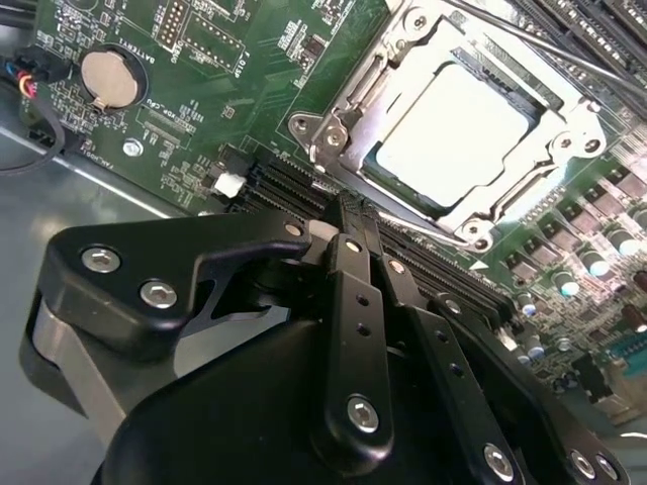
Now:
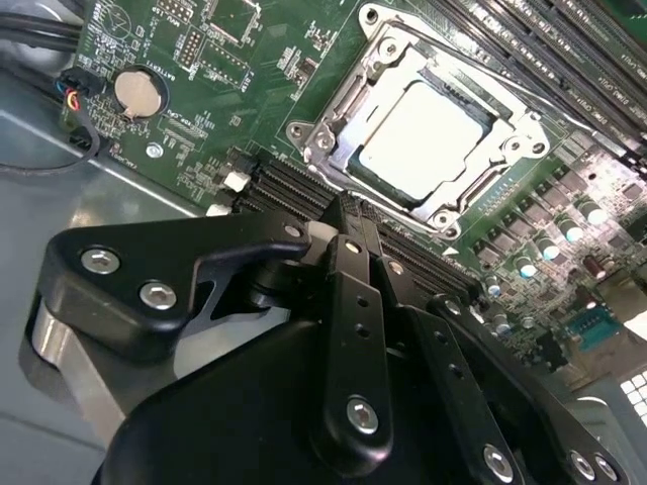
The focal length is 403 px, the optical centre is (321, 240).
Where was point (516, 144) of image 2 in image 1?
[566, 142]
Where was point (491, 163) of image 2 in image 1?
[535, 163]
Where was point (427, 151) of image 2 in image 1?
[458, 149]
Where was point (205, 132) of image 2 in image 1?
[193, 126]
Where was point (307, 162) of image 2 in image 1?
[314, 161]
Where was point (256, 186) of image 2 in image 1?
[253, 190]
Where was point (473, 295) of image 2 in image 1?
[505, 316]
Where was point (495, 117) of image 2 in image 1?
[544, 108]
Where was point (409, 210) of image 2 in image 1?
[434, 219]
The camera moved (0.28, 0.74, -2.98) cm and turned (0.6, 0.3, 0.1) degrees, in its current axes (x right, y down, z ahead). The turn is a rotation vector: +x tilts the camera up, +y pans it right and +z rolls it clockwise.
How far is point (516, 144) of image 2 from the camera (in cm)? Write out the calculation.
Same point in image 1: (566, 142)
Lens distortion: small
Corrected for the turn = (566, 142) rotated by (-0.6, -0.3, -0.1) degrees = (562, 146)
Disparity in x = 562 - 516 = 46 px
Pixels from centre = 562 - 321 = 241 px
Depth = (focal length × move right - pixels from centre × move ahead) / disparity = (403 × 0.28 - 241 × (-2.98)) / 46 = (112.84 - (-718.18)) / 46 = 831.02 / 46 = 18.1 cm
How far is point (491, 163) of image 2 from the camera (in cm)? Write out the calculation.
Same point in image 1: (535, 163)
Lens distortion: small
Corrected for the turn = (535, 163) rotated by (-0.6, -0.3, -0.1) degrees = (532, 167)
Disparity in x = 532 - 491 = 41 px
Pixels from centre = 532 - 321 = 211 px
Depth = (focal length × move right - pixels from centre × move ahead) / disparity = (403 × 0.28 - 211 × (-2.98)) / 41 = (112.84 - (-628.78)) / 41 = 741.62 / 41 = 18.1 cm
